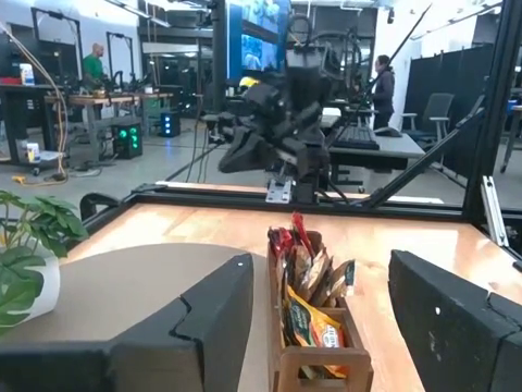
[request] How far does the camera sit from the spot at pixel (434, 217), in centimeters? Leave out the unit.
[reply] 72.6
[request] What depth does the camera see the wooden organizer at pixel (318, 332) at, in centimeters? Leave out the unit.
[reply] 29.9
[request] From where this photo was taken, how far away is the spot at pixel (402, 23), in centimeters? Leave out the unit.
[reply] 385.9
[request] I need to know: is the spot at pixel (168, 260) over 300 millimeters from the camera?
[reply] Yes
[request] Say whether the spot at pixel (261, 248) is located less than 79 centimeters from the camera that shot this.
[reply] Yes
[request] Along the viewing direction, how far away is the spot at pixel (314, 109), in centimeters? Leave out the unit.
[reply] 55.5
